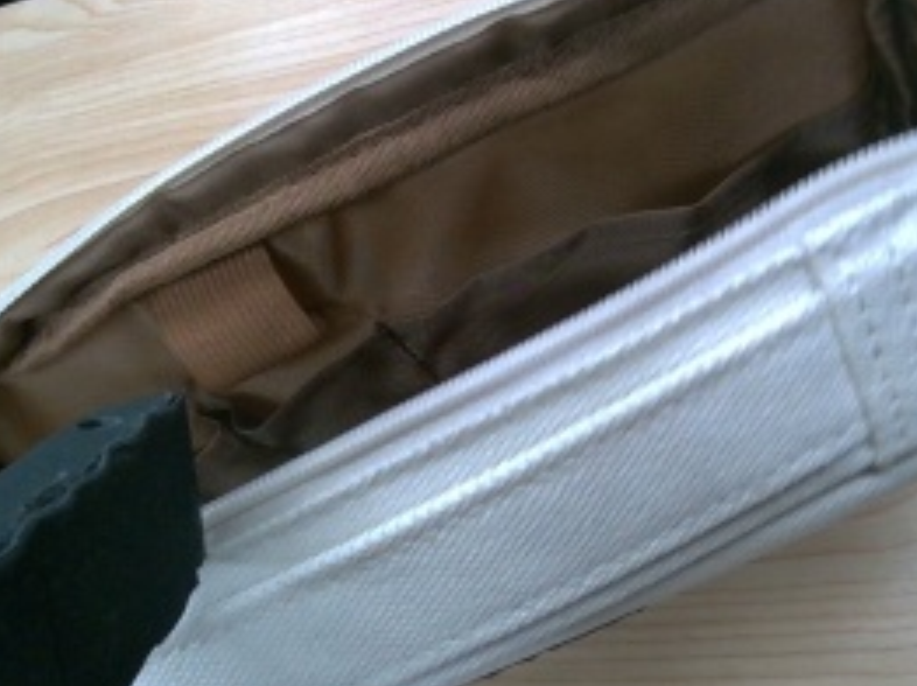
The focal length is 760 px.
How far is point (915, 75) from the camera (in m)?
0.132
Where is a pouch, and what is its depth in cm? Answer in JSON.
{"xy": [505, 379], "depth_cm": 10.3}
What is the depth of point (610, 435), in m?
0.105
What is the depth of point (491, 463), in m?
0.105
